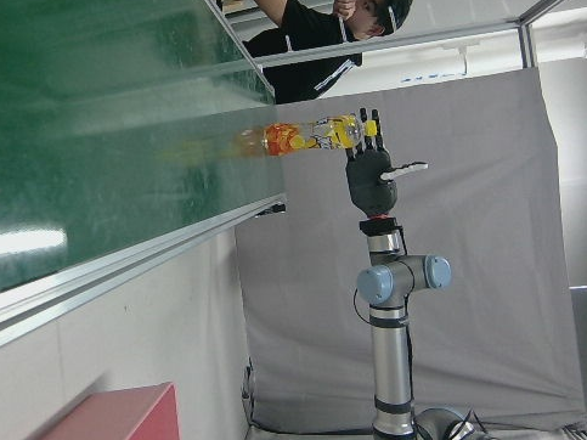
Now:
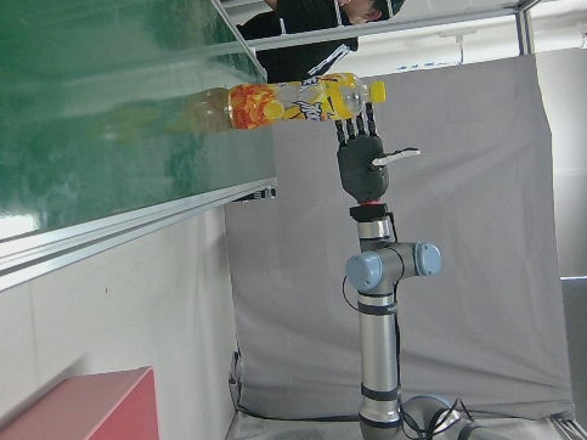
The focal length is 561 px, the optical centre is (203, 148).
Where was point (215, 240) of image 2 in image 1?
[226, 255]
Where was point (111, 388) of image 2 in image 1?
[134, 403]
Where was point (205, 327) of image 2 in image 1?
[219, 342]
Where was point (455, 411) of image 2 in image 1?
[468, 423]
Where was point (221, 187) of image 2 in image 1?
[237, 207]
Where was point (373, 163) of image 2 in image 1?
[382, 177]
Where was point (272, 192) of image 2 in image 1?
[282, 207]
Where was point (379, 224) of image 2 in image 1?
[389, 237]
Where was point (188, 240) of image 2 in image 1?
[201, 256]
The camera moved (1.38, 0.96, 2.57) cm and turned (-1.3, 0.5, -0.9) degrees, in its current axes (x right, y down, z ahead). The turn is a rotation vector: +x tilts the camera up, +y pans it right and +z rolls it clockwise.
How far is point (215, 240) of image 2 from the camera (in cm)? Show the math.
Same point in image 1: (226, 255)
Lens distortion: small
Corrected for the turn = (226, 255) rotated by (1.3, -0.5, 0.9) degrees = (219, 242)
Parallax in x = 219 − 215 = 4 px, too small to triangulate
Depth ≈ 156.4 cm
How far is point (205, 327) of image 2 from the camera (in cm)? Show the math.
Same point in image 1: (219, 342)
Lens distortion: small
Corrected for the turn = (219, 342) rotated by (1.3, -0.5, 0.9) degrees = (211, 328)
Parallax in x = 211 − 205 = 6 px, too small to triangulate
Depth ≈ 134.7 cm
